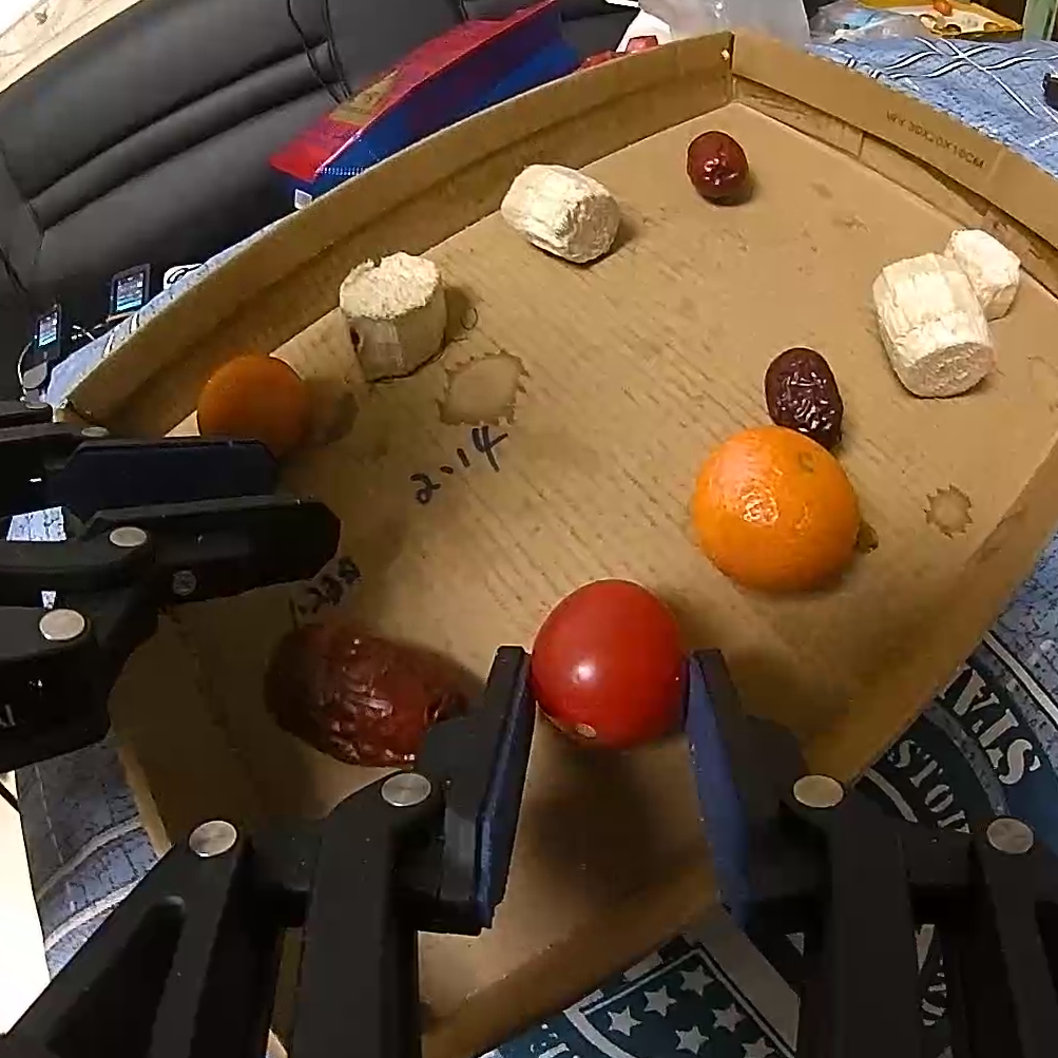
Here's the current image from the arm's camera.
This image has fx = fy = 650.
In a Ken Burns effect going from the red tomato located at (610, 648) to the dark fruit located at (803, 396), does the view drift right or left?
right

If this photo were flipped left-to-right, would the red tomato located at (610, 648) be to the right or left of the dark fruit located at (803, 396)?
right

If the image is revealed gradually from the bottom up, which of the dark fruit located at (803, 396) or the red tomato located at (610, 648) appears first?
the red tomato

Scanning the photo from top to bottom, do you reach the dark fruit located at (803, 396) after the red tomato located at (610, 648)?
no

